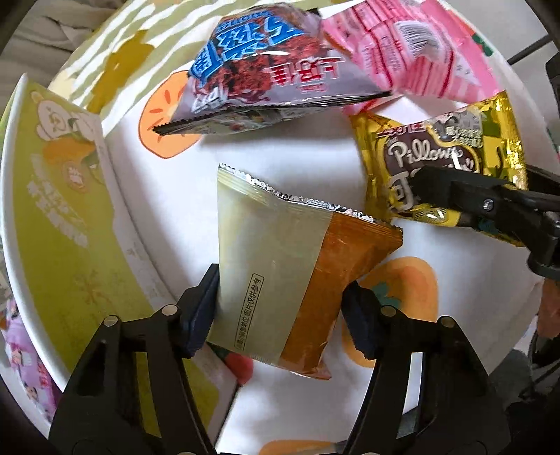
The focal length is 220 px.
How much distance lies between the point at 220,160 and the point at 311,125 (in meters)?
0.066

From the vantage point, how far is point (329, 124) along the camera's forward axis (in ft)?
0.436

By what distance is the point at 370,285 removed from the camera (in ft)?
0.410

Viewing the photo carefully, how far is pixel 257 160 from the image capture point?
13.6 cm

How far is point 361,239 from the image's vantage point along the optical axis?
0.081 meters

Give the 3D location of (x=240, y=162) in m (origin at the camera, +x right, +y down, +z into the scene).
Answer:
(-0.025, -0.036, 0.137)

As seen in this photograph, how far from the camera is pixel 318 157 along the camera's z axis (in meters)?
0.132

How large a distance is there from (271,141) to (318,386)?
0.593ft

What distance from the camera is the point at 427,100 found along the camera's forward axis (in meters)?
0.125

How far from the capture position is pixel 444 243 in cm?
11.8

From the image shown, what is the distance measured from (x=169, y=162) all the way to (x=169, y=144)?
0.015 metres

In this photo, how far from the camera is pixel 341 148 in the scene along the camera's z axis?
0.131 meters

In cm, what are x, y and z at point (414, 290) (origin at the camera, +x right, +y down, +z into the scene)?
(9.2, 5.0, 12.0)

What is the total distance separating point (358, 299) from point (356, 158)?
0.287 feet
